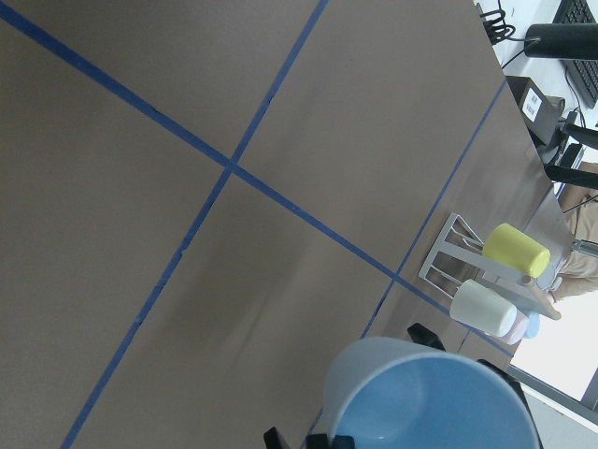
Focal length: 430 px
How much is the width of the yellow IKEA cup? I need it in mm. Answer in JSON. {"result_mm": 60}
